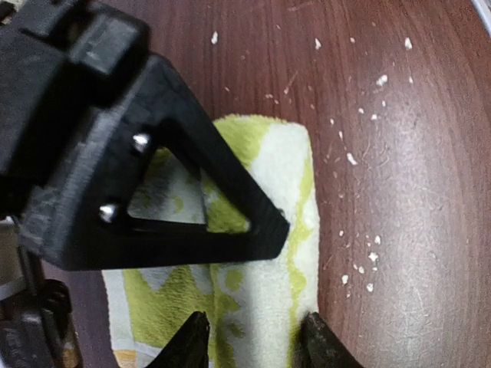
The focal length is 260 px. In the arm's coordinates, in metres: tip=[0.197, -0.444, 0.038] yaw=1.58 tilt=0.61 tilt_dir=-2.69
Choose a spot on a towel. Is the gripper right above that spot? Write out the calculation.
Towel: at (256, 302)
Where the gripper would land: (254, 325)
Error right in the image ≈ 0.001 m
Error up in the image ≈ 0.010 m
Image right, in the arm's axes = (cos(yaw), sin(yaw)) = (cos(1.58), sin(1.58)) = (-0.009, 1.000)
Image up, in the arm's axes = (-sin(yaw), cos(yaw)) = (-1.000, -0.009)
Move = error right × image right + error up × image up = 0.001 × (-0.009, 1.000) + 0.010 × (-1.000, -0.009) = (-0.010, 0.001) m
Target = tip + move = (0.197, -0.444) + (-0.010, 0.001) = (0.187, -0.443) m
Distance to move = √((-0.010)² + 0.001²) = 0.010 m
Lined up (within 0.02 m)? 0.010 < 0.02, so yes
